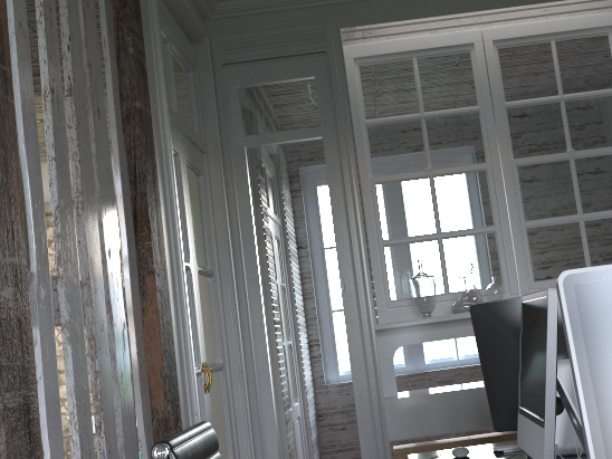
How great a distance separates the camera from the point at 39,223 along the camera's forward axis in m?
2.27

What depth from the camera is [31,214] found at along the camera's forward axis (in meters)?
2.23

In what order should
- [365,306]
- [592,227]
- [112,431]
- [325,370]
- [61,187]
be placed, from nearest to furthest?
[61,187] → [112,431] → [365,306] → [592,227] → [325,370]

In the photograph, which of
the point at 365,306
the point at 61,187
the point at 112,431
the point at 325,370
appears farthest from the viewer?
the point at 325,370

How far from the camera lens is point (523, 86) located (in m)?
5.08

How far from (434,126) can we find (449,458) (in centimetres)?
228

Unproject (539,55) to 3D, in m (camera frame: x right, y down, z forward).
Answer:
(1.23, -0.92, 5.09)

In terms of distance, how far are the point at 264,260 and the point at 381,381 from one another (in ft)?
5.86

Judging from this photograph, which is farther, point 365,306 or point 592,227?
point 592,227

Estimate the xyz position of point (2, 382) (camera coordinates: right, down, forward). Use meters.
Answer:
(-0.54, 0.27, 1.84)

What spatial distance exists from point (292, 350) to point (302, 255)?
1199 mm

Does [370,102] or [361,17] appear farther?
[370,102]

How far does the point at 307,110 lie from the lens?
4836 millimetres

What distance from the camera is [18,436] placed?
1.88 metres

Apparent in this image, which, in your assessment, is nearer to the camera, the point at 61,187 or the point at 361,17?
the point at 61,187

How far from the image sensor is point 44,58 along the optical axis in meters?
2.47

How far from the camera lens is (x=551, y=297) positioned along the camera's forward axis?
2.30 m

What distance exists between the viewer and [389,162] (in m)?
5.09

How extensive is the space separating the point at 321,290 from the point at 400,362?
92 cm

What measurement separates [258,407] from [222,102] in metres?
1.46

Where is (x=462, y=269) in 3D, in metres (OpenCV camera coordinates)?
(0.80, 0.21, 5.01)

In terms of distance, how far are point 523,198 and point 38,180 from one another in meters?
3.22

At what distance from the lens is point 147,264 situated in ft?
10.3
